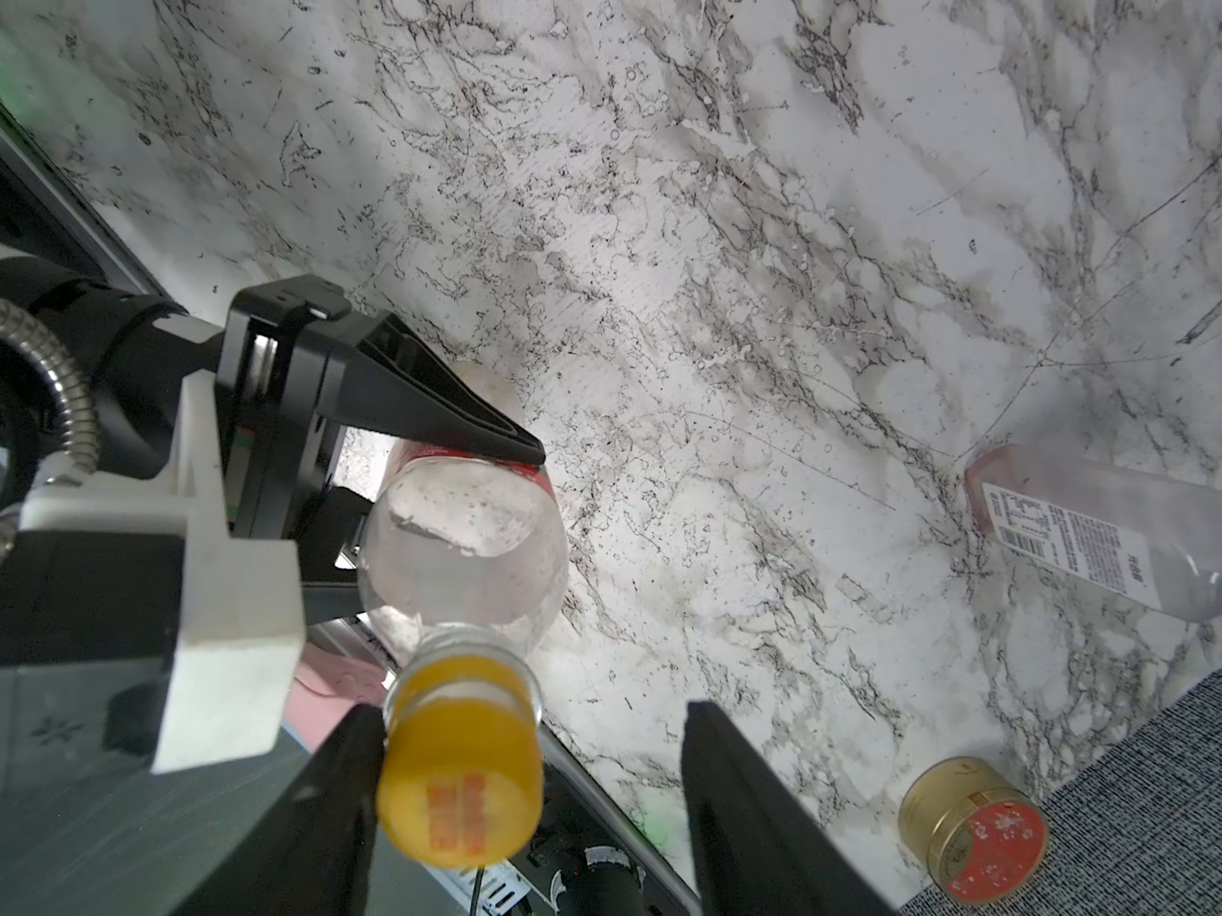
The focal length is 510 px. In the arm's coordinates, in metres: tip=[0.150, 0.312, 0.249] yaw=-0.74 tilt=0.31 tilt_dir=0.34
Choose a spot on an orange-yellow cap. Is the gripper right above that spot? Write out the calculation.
Orange-yellow cap: pixel (461, 787)
Where the gripper would land: (545, 739)
Error right in the picture ≈ -0.015 m
Error up in the picture ≈ 0.000 m
Picture right, in the arm's axes = (cos(yaw), sin(yaw)) = (cos(-0.74), sin(-0.74)) = (0.738, -0.674)
Picture up, in the arm's axes = (-sin(yaw), cos(yaw)) = (0.674, 0.738)
Move = error right · picture right + error up · picture up = -0.015 · (0.738, -0.674) + 0.000 · (0.674, 0.738) = (-0.011, 0.010) m
New position = tip + move = (0.150, 0.312) + (-0.011, 0.010) = (0.139, 0.322) m
Length of the move = √((-0.011)² + 0.010²) = 0.015 m
Lined up (within 0.02 m)? 0.015 < 0.02, so yes
